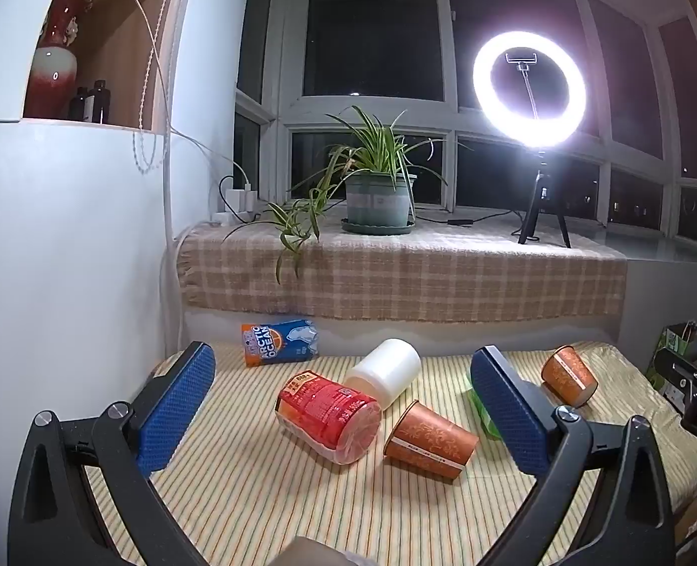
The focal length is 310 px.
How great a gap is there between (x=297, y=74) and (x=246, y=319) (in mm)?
1016

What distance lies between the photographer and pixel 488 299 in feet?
1.620

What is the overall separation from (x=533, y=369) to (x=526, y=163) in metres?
1.055

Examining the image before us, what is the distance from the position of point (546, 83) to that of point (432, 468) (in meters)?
0.701

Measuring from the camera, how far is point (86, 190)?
0.274 meters

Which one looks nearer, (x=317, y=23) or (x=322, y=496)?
(x=322, y=496)

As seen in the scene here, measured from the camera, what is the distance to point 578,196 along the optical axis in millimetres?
1154

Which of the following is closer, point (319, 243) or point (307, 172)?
point (319, 243)

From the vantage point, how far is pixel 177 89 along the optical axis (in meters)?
0.418

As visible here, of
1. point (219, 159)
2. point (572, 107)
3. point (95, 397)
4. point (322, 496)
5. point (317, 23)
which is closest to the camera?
point (322, 496)

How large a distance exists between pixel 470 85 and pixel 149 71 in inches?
45.93

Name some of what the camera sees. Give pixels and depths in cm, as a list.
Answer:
- blue can (279, 343): 46.6 cm
- striped tablecloth (289, 503): 23.9 cm
- plant (383, 155): 52.9 cm
- red bottle (329, 413): 28.0 cm
- white cylinder (389, 370): 37.1 cm

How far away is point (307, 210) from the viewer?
44.3 cm

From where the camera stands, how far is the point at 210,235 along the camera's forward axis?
0.516m

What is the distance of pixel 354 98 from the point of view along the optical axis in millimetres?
1044

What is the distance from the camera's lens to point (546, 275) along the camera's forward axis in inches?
18.76

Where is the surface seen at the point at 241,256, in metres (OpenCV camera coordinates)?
(-0.179, -0.044, 0.492)

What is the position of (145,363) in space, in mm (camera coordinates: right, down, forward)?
(-342, 144, 428)
